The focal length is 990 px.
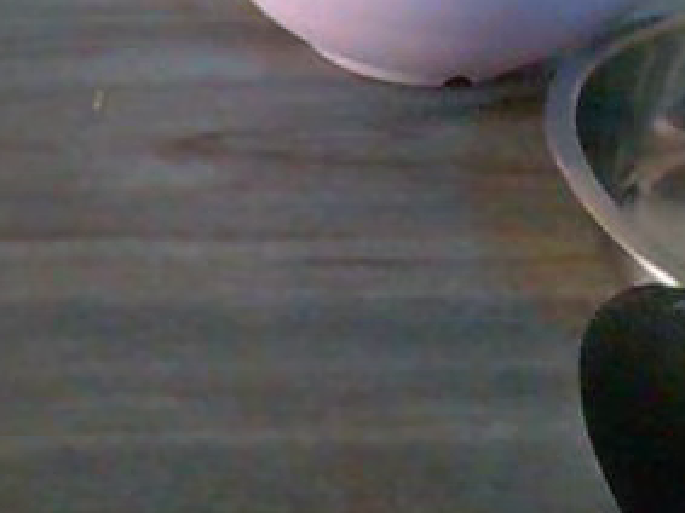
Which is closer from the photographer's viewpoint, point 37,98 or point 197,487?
point 197,487

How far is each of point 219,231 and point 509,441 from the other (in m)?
0.080

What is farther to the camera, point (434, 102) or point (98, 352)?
point (434, 102)

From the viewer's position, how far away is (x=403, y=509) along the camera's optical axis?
16.8 cm

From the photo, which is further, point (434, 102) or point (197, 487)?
point (434, 102)

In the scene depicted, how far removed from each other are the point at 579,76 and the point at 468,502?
0.105 metres

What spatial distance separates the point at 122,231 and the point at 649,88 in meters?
0.126

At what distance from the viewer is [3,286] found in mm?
201

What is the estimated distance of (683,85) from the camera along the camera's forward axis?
244 mm

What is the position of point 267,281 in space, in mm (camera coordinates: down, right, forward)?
(6, -16, 210)

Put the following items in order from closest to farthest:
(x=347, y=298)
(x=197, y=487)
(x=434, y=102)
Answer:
(x=197, y=487)
(x=347, y=298)
(x=434, y=102)

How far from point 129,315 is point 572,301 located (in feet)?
0.303

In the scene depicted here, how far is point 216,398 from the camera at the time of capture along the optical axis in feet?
0.599

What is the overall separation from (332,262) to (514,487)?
6.6 centimetres

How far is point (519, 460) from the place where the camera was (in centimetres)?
17.9

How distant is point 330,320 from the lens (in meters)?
0.203

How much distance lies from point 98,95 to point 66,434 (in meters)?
0.119

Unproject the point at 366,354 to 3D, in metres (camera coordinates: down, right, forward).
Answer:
(0.019, 0.004, 0.197)

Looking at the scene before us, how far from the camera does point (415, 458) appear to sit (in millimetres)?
177

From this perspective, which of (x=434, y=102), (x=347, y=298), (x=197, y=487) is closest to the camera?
(x=197, y=487)

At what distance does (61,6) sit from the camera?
0.994ft

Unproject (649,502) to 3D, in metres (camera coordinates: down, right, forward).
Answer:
(0.022, 0.027, 0.091)

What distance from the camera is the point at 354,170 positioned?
0.801 feet
